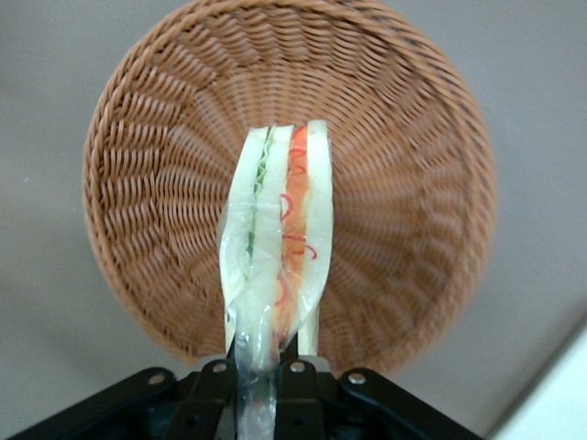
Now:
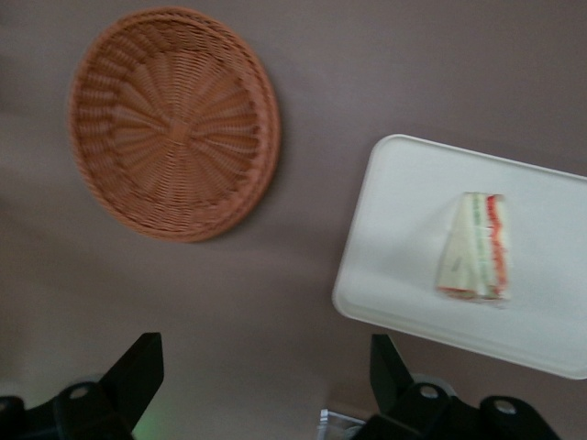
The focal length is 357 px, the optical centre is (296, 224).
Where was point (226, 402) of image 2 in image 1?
out of view
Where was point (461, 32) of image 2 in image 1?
out of view
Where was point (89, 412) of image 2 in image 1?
on the gripper
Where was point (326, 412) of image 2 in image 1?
out of view
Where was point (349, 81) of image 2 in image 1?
out of view
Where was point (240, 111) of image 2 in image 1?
[393, 202]
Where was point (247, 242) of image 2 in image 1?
hidden
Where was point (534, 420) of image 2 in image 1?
on the gripper
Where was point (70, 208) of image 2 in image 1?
[53, 256]
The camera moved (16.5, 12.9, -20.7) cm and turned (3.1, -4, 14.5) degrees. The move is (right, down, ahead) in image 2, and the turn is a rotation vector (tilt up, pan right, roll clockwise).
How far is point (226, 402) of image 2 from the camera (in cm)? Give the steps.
In image 1: out of view, so can't triangulate
Depth by eye ≈ 58.3 cm
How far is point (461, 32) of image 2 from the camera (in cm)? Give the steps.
In image 1: out of view, so can't triangulate
Depth by eye ≈ 43.5 cm
